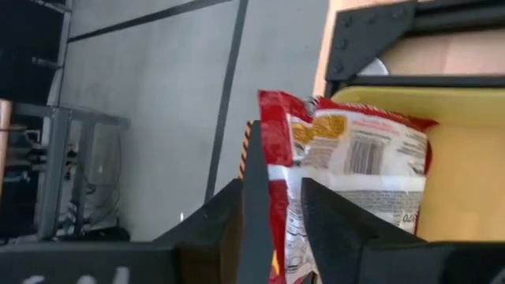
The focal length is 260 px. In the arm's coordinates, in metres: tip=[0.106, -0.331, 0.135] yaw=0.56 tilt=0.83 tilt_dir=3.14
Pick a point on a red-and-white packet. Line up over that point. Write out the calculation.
Red-and-white packet: at (347, 166)
Going straight down, the gripper lands at: (296, 184)
Gap right in the image ≈ 0.009 m
Gap up in the image ≈ 0.007 m
Image right, in the arm's axes = (cos(yaw), sin(yaw)) = (cos(0.56), sin(0.56)) = (0.847, 0.531)
Image up, in the arm's axes = (-sin(yaw), cos(yaw)) = (-0.531, 0.847)
Move = gap right × image right + gap up × image up = 0.009 × (0.847, 0.531) + 0.007 × (-0.531, 0.847) = (0.004, 0.011) m
New position = tip + move = (0.106, -0.331) + (0.004, 0.011) = (0.110, -0.320) m
Distance to move = √(0.004² + 0.011²) = 0.012 m
Lined up already (within 0.02 m)? 0.012 < 0.02, so yes
